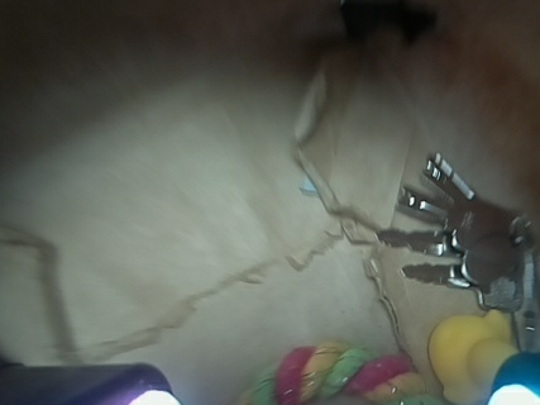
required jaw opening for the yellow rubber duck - 0.03 m
